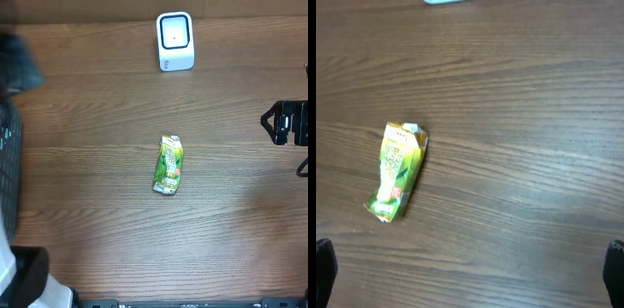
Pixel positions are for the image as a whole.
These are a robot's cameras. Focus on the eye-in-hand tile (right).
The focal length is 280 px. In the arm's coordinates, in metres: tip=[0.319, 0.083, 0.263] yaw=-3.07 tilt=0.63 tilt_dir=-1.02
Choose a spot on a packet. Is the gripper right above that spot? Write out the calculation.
Packet: pixel (395, 171)
Where the gripper would land: (536, 205)
Error right in the image ≈ -0.184 m
Error up in the image ≈ 0.041 m
Image right, in the arm's axes = (cos(yaw), sin(yaw)) = (cos(-3.07), sin(-3.07)) = (-0.997, -0.072)
Image up, in the arm's axes = (-sin(yaw), cos(yaw)) = (0.072, -0.997)
Move = error right × image right + error up × image up = -0.184 × (-0.997, -0.072) + 0.041 × (0.072, -0.997) = (0.186, -0.028) m
New position = tip + move = (0.319, 0.083) + (0.186, -0.028) = (0.505, 0.055) m
Length of the move = √(0.186² + (-0.028)²) = 0.188 m
Lined up (within 0.02 m)? 0.188 ≥ 0.02, so no
